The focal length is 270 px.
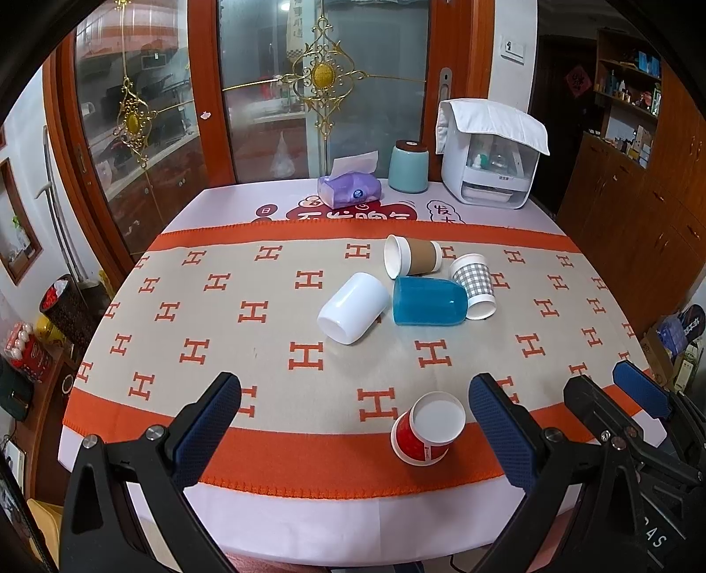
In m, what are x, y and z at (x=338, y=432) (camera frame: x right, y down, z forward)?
(-0.015, 0.153, 0.285)

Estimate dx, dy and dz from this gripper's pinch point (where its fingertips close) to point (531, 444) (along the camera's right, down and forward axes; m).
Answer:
(0.055, 0.010, -0.070)

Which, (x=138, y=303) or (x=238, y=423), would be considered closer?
(x=238, y=423)

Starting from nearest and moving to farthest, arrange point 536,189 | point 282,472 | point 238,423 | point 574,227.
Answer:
point 282,472, point 238,423, point 574,227, point 536,189

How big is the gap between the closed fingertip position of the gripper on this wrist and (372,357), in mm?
231

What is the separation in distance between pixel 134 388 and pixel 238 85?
2.614 feet

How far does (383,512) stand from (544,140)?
861 mm

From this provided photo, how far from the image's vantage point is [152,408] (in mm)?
281

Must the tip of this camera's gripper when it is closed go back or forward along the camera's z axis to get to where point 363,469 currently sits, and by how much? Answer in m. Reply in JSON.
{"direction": "forward", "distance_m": 0.124}

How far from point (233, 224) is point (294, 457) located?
53.2 centimetres

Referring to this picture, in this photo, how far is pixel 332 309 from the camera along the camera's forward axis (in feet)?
1.136

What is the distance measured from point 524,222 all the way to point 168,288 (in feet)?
2.900

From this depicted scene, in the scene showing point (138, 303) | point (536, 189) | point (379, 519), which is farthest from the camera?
point (536, 189)

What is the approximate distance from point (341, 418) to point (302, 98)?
0.793 meters

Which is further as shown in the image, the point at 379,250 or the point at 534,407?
the point at 379,250

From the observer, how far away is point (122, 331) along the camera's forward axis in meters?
0.365

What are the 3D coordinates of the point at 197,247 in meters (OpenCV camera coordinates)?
(-0.340, -0.114, 0.527)

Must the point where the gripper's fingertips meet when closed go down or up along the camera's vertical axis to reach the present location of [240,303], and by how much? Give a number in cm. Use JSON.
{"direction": "up", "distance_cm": 2.7}

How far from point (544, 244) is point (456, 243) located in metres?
0.275

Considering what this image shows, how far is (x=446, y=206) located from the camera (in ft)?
2.163

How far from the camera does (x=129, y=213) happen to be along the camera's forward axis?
990 mm

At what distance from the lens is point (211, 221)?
0.609 meters

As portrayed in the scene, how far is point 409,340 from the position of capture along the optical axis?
37.5cm

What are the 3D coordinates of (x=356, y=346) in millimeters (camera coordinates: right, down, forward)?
(7, 64, 367)

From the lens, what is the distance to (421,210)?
63.6cm

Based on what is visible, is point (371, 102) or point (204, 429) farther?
point (371, 102)

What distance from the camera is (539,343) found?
363 mm
